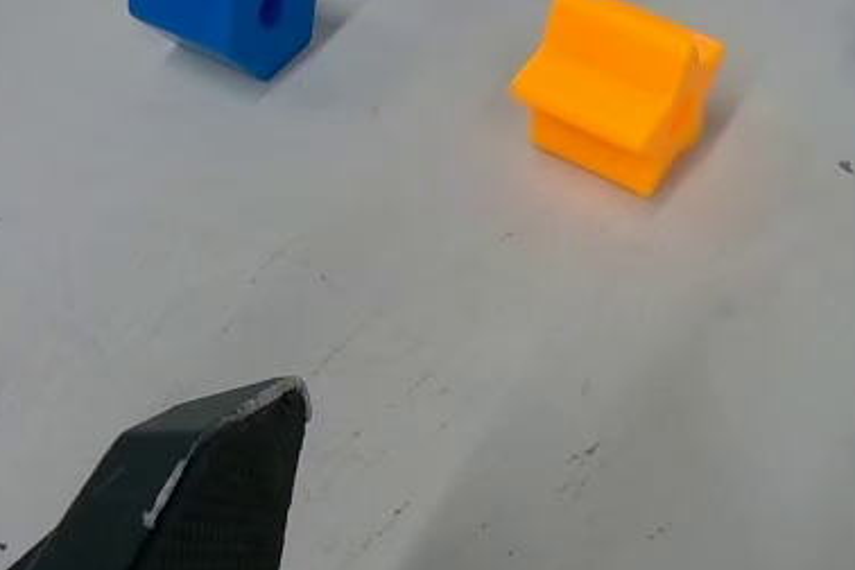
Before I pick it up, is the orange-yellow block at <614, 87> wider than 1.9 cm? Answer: Yes
